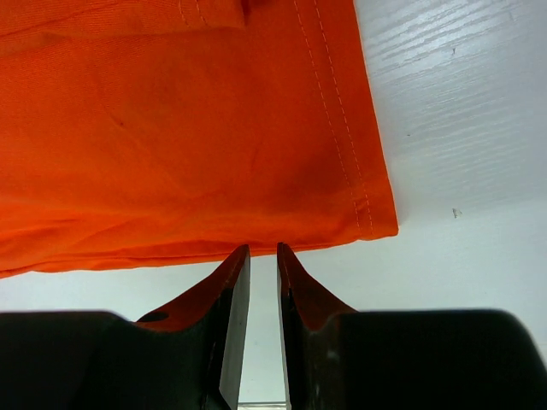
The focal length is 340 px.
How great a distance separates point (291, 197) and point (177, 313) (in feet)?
0.321

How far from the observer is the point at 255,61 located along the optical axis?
0.401 feet

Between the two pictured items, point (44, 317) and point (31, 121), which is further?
point (31, 121)

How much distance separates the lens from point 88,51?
0.127 meters

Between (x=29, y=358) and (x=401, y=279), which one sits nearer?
(x=29, y=358)

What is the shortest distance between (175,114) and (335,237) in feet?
0.327

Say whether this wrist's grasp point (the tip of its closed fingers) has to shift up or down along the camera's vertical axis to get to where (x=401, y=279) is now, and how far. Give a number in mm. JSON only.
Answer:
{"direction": "down", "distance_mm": 25}

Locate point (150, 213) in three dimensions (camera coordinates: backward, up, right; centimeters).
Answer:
(-18.4, -0.3, -6.8)

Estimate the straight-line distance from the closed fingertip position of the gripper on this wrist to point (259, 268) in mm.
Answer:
71

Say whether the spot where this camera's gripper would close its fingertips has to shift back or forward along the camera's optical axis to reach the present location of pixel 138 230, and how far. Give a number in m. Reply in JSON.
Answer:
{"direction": "forward", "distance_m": 0.051}

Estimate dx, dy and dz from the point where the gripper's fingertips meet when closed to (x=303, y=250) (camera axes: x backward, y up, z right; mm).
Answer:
(-46, -6, 22)

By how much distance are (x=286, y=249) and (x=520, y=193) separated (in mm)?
107

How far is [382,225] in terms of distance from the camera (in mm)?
168

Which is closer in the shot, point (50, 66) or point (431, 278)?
point (50, 66)

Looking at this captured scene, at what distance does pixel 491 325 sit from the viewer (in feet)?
0.107

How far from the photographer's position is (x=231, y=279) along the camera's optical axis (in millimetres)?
101

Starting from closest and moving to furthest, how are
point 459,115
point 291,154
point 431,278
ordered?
point 459,115 < point 291,154 < point 431,278

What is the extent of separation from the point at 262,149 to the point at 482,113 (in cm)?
8.7

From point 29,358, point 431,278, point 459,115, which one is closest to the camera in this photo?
point 29,358

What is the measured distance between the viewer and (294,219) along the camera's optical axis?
0.173 m

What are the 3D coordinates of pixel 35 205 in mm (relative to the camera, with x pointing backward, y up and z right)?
(-190, 1, -137)

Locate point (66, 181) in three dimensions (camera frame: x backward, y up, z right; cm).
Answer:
(-17.3, 1.3, -10.8)

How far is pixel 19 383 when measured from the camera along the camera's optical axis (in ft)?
0.096

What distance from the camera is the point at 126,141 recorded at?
15.3cm

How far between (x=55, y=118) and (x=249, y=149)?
0.288 ft

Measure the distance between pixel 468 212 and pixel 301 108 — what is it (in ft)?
0.313

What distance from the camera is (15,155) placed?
165mm
